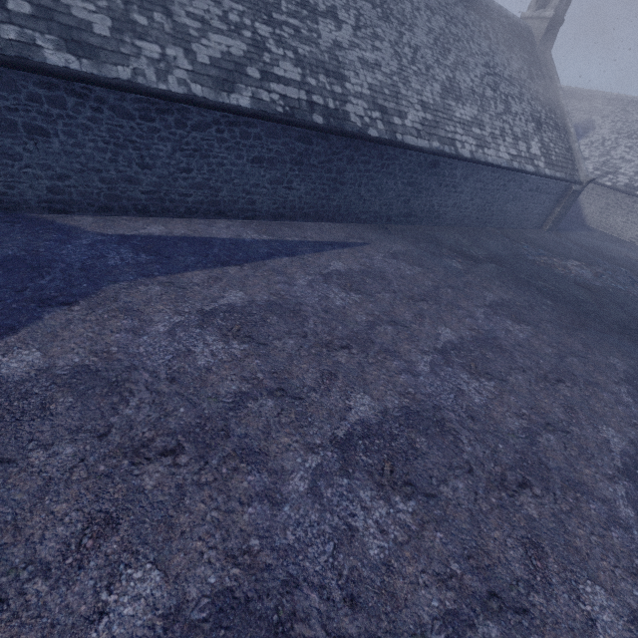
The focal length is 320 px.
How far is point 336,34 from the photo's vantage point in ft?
32.6

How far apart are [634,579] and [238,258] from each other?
8.27m

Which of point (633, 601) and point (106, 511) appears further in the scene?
point (633, 601)

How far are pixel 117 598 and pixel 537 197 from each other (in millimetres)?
21663

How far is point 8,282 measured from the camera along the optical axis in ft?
17.3

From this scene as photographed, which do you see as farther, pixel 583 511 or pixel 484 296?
pixel 484 296

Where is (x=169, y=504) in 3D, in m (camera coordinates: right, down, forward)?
(-1.53, 1.91, 3.27)

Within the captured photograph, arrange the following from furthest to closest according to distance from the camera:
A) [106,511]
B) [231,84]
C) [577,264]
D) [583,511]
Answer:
[577,264], [231,84], [583,511], [106,511]

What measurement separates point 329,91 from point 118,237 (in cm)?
718

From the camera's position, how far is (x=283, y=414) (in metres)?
4.47

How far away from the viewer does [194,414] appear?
4152 millimetres

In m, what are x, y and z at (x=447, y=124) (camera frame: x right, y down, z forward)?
(4.89, -7.44, 12.18)

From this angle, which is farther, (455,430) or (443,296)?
(443,296)

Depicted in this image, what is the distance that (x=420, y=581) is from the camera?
3242mm

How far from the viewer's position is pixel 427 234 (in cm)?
1296

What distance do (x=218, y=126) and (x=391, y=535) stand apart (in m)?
9.04

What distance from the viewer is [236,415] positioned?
4281 mm

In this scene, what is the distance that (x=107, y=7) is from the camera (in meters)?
6.60

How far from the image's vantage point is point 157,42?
7.01 metres

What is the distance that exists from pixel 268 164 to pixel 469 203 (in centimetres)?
1000

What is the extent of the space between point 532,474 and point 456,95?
14.1 metres

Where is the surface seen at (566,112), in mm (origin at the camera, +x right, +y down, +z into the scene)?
(14099, -11773, 18156)

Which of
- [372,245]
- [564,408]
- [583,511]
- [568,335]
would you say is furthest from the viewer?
[372,245]
